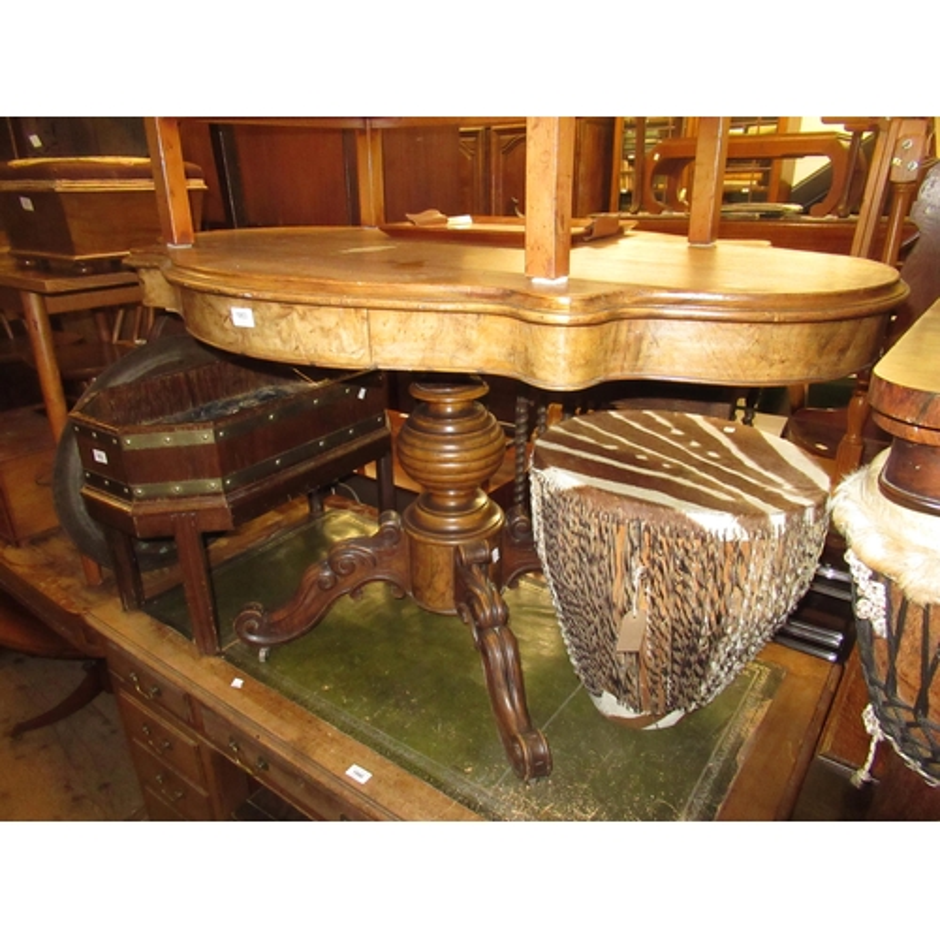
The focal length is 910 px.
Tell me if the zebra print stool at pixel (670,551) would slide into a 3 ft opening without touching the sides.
Yes.
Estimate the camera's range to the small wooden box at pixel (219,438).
4.9 ft.
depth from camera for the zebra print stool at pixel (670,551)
3.7 ft.
